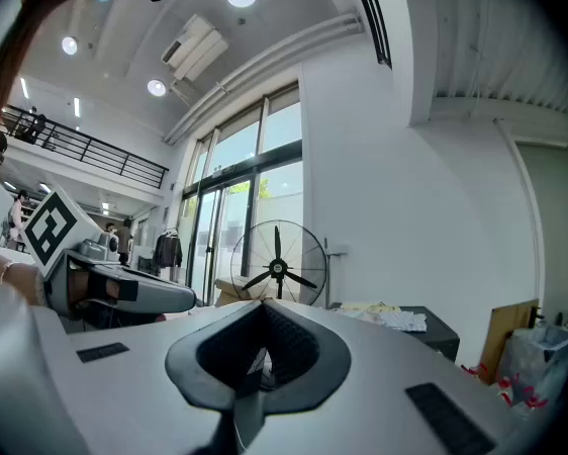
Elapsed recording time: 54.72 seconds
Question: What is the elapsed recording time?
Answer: The elapsed recording time is 54.72 seconds.

Question: Which is closer: the spot at pixel (184, 184), the spot at pixel (308, 180)? Answer in a sentence.
Answer: The spot at pixel (308, 180) is the nearer one.

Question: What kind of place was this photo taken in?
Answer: A large indoor workspace with high ceilings

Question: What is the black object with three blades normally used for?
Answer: Moving air to cool people

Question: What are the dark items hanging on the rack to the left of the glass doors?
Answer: Clothes

Question: distance the spot at pixel (253, 117) and the standing fan at (277, 266)
Tell me briefly.
Answer: roughly 3.0 meters

Question: How far does the standing fan at (277, 266) lie from the point of view of this shot? Tell me briefly.
Answer: Estimated at 1.1 meters.

